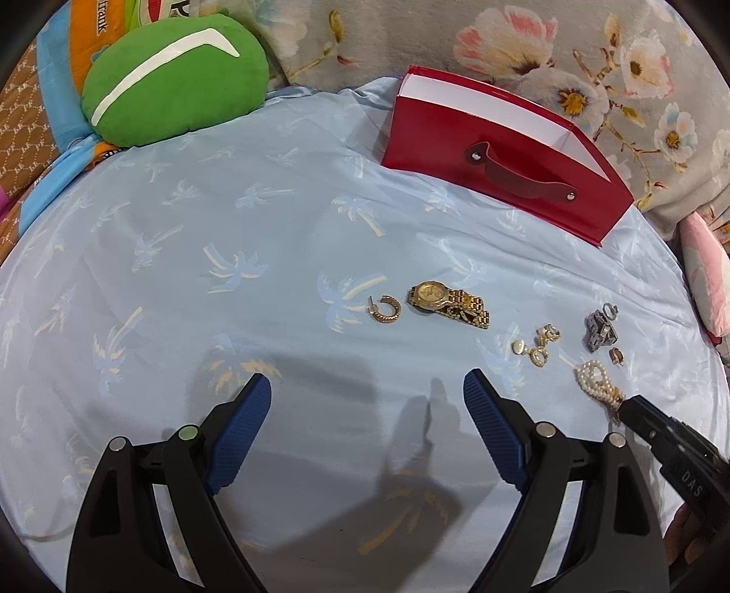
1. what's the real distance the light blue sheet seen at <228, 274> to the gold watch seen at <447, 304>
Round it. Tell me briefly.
About 14 cm, straight-line.
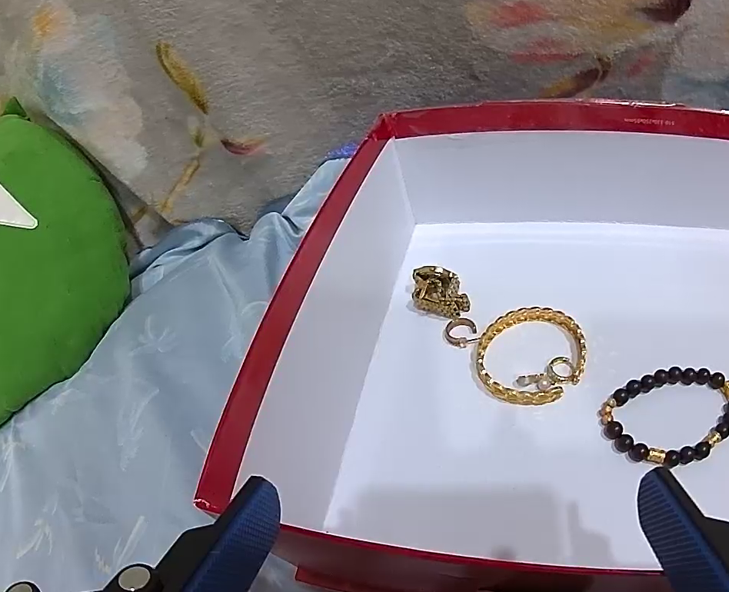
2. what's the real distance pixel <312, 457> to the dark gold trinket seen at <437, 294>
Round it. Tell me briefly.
About 12 cm, straight-line.
